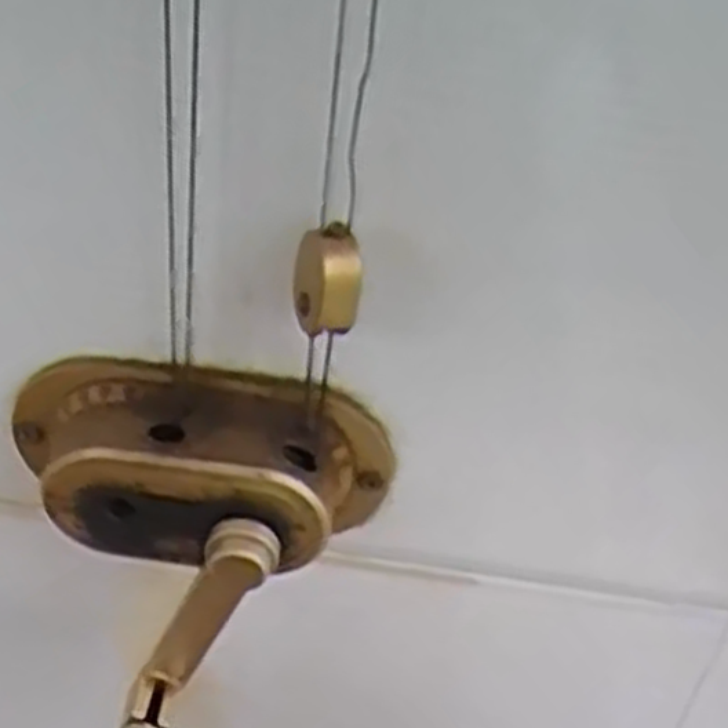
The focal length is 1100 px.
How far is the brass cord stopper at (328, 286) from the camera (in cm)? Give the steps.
Edge pixels: (335, 221), (335, 333)
Physical span ≈ 3.3 cm
Apparent span = 333 - 221 = 112 px
Depth = focal length · physical span / apparent span = 1100 · 3.3 / 112 = 32.4 cm
